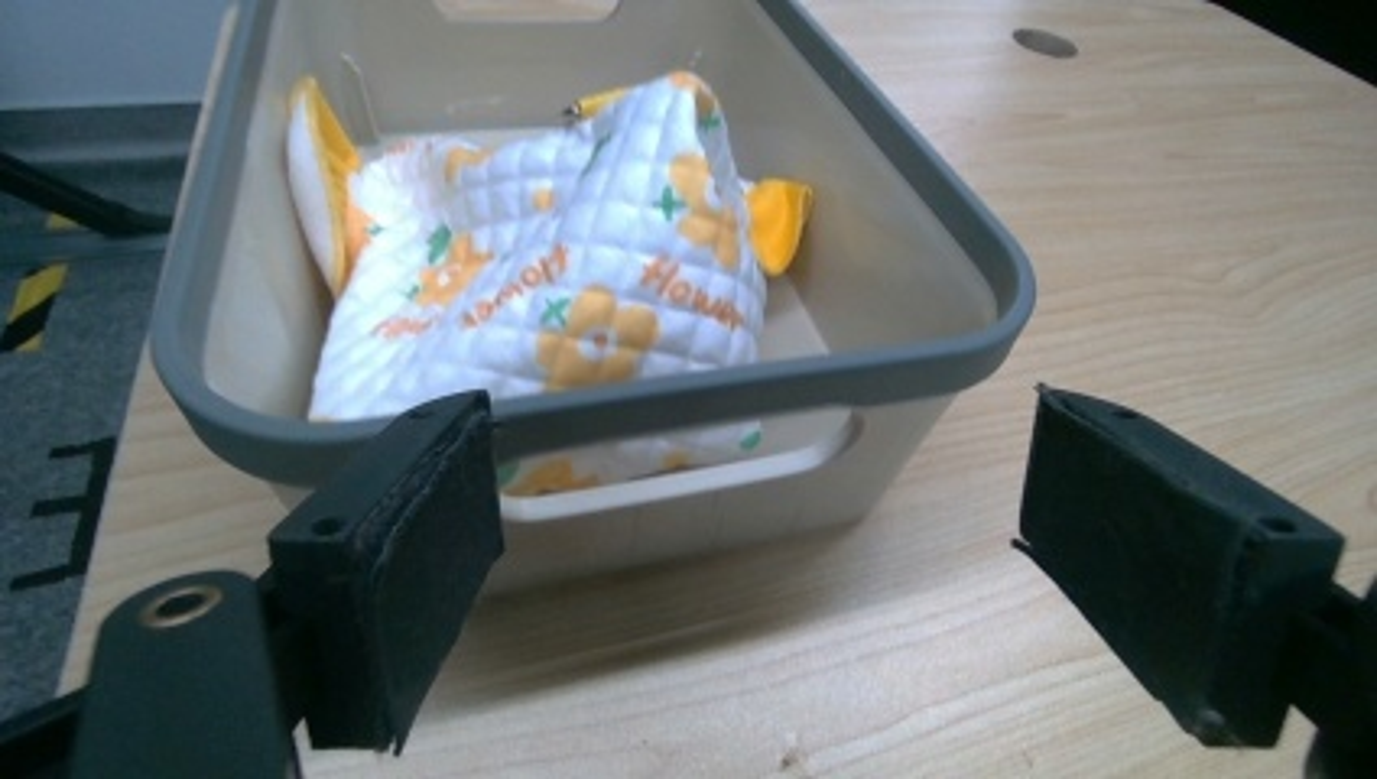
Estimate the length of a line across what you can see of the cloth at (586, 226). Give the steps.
Physical span ≈ 16.9 cm
Edge pixels: (312, 250), (807, 208)
Apparent span = √((807 − 312)² + (250 − 208)²) = 497 px
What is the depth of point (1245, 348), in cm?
30.3
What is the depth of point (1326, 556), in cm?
6.2
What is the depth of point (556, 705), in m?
0.175
